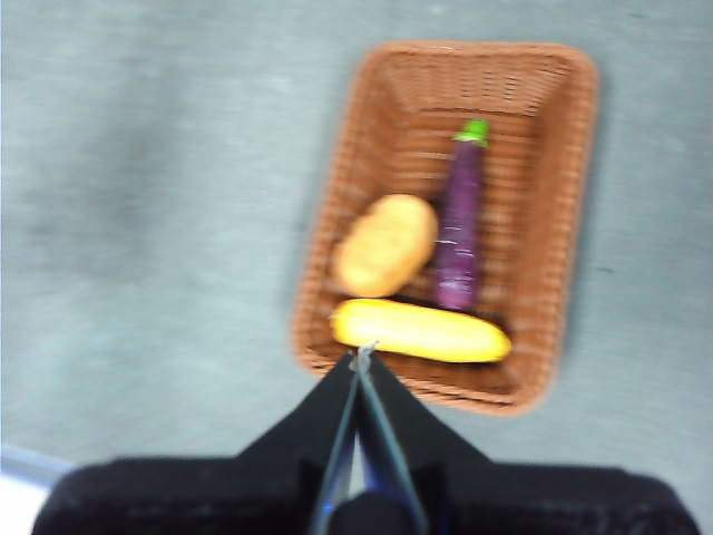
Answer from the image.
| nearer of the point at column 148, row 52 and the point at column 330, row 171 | The point at column 330, row 171 |
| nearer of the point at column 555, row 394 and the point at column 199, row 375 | The point at column 555, row 394 |
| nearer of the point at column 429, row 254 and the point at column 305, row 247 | The point at column 429, row 254 |
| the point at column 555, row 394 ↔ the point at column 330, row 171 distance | 11.3 in |
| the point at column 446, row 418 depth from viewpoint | 16.5 in |
